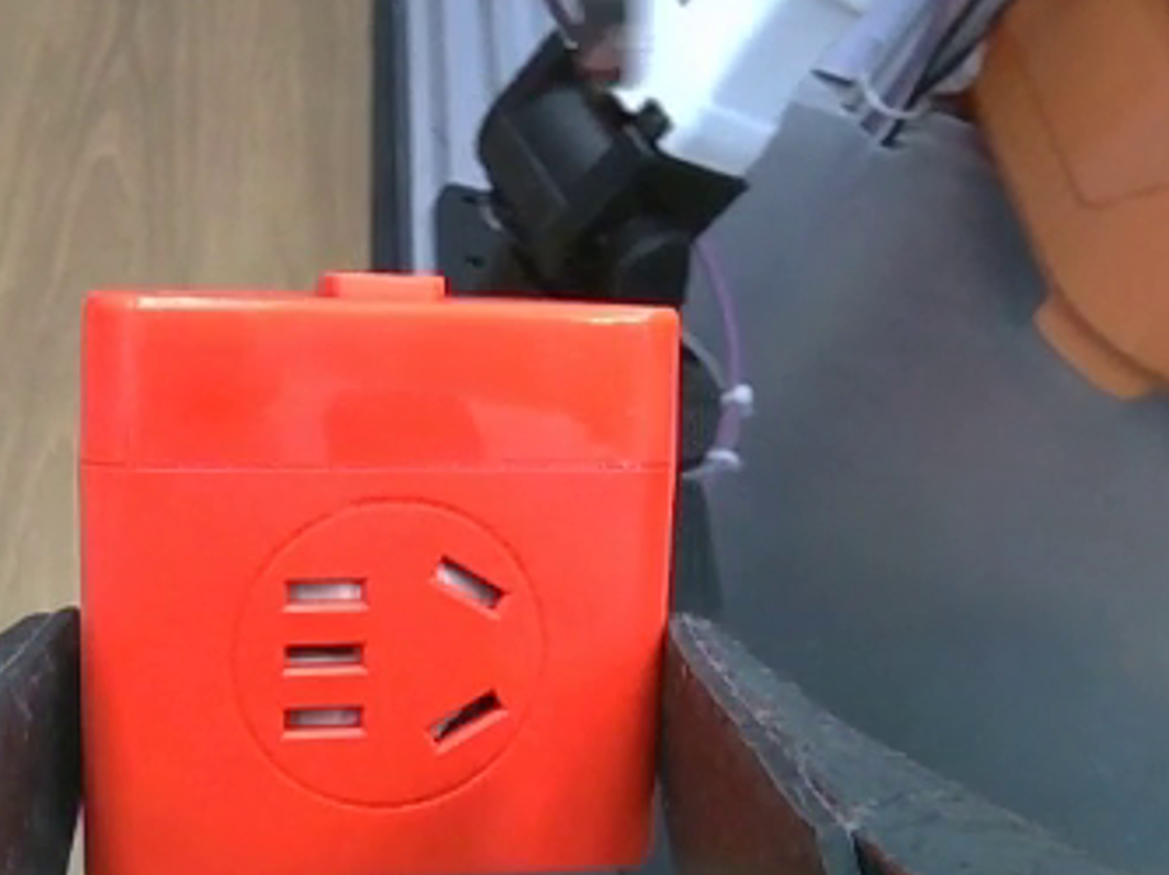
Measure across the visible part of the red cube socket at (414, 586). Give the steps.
Actual size ≈ 5.7 cm
Opposite edges: (82, 586), (666, 586)
Apparent size = 666 - 82 = 584 px
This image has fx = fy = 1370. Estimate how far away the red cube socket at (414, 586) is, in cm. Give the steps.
Depth = focal length · actual size / apparent size = 1370 · 5.7 / 584 = 13.4 cm
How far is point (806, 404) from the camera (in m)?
0.638
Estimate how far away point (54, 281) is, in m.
0.526
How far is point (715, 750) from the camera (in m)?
0.120
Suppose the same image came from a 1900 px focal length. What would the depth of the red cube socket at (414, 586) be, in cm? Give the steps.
Depth = focal length · actual size / apparent size = 1900 · 5.7 / 584 = 18.5 cm
